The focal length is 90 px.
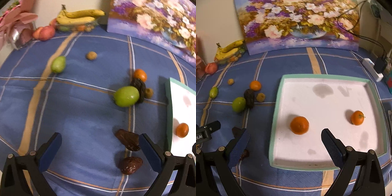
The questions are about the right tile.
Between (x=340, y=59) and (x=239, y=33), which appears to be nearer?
(x=340, y=59)

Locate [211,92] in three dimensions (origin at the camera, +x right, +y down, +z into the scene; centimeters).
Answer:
(-32.1, -2.8, 25.7)

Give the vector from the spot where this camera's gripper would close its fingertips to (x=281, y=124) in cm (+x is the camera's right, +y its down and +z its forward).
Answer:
(-1.7, 1.8, 8.2)

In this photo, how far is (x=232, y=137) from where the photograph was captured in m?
0.19

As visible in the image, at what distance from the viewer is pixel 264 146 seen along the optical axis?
182 millimetres

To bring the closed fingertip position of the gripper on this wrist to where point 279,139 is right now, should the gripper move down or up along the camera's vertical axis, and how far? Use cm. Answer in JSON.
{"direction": "down", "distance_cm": 4.7}

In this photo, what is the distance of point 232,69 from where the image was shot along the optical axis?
36.4cm

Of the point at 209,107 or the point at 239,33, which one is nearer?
the point at 209,107

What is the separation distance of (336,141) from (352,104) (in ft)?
0.63

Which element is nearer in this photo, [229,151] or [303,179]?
[229,151]

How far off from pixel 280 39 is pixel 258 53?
0.14 meters

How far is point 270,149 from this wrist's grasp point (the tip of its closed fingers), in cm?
7.2

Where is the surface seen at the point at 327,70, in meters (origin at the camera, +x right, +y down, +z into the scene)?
(0.117, -0.096, 0.292)

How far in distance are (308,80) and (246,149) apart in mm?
249

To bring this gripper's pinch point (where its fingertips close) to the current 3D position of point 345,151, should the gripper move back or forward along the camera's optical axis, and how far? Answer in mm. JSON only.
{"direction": "back", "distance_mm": 64}

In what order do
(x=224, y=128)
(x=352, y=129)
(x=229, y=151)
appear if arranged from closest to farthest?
(x=229, y=151)
(x=352, y=129)
(x=224, y=128)

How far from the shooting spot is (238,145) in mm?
67

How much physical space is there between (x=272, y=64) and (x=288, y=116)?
22.3 centimetres

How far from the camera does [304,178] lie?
0.14 metres

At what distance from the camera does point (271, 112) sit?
0.752ft

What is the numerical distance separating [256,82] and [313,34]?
33.3 cm

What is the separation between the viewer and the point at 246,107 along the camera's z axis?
0.24 metres

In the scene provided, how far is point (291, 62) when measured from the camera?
1.073ft

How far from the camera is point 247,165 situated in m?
0.15

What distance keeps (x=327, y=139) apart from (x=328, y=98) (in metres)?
0.17

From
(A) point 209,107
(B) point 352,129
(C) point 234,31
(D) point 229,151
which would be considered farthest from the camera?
(C) point 234,31

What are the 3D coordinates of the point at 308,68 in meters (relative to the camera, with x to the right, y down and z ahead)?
(0.051, -0.101, 0.300)
